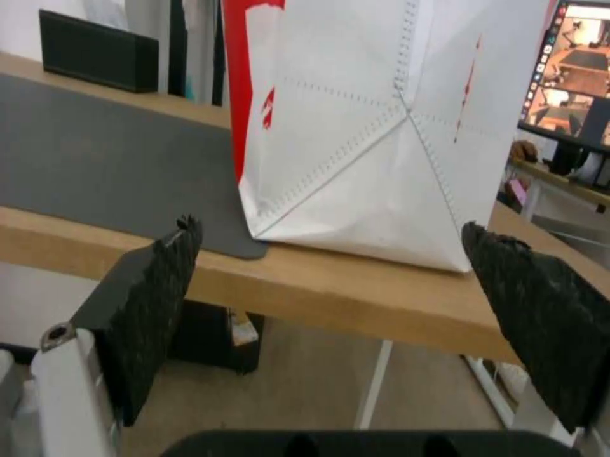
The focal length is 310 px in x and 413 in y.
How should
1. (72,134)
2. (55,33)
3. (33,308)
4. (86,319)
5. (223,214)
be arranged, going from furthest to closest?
(33,308) → (55,33) → (72,134) → (223,214) → (86,319)

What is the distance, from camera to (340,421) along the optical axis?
1.133m

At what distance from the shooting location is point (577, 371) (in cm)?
7.6

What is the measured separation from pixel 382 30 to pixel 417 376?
140.4 centimetres

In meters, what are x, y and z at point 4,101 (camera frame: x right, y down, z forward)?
(-0.416, -0.128, 0.420)

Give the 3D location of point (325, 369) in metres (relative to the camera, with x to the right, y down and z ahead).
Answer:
(0.076, 0.459, 1.319)

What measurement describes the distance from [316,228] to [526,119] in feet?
4.390

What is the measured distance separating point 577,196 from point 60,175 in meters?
1.453

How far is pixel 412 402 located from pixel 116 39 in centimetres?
135.2

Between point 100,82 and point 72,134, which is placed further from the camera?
point 100,82

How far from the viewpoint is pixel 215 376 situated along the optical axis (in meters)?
1.154

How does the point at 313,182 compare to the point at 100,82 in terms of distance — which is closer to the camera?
the point at 313,182

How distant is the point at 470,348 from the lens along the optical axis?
24.0cm

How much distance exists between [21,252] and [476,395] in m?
1.621

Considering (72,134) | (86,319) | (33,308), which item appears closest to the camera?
(86,319)

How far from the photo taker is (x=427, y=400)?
1300 mm

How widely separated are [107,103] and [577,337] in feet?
2.180

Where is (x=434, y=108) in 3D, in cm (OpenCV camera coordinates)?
(9.7, -6.8, 23.5)

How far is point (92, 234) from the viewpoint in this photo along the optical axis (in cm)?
21.9

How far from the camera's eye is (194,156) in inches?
16.03

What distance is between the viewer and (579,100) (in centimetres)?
112.8

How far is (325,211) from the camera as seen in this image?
0.251 metres
